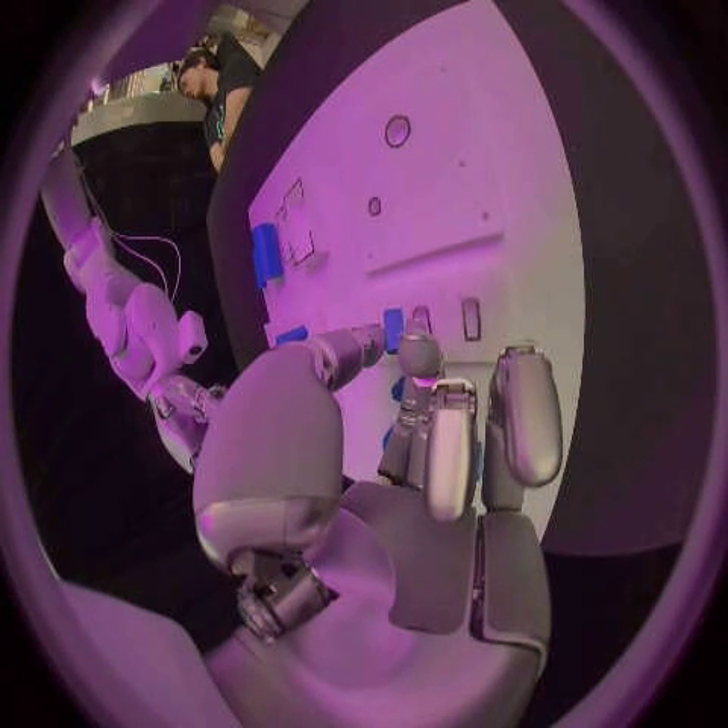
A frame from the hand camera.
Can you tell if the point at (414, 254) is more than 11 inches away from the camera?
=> no
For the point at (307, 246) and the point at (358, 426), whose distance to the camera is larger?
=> point at (358, 426)
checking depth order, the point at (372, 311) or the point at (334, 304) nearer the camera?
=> point at (372, 311)
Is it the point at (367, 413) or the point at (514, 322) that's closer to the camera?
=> point at (514, 322)
